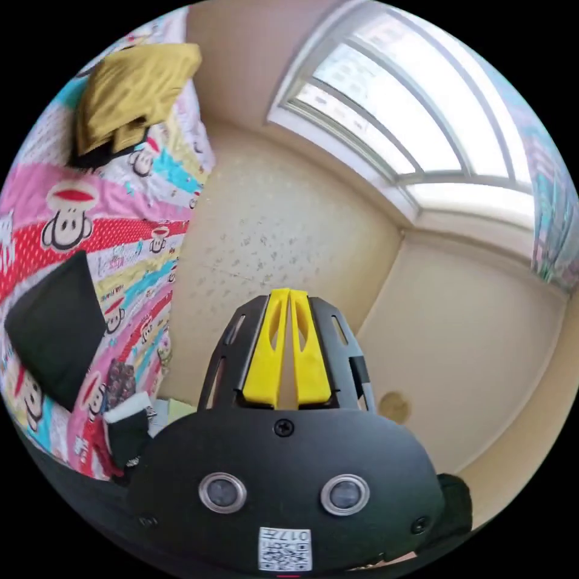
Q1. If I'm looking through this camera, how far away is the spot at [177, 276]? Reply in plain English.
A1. About 5.6 feet from the camera.

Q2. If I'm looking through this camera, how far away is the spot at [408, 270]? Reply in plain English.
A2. About 7.2 feet from the camera.

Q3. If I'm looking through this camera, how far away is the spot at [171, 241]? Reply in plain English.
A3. About 4.2 feet from the camera.

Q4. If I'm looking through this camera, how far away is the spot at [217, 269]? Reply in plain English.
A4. About 6.0 feet from the camera.

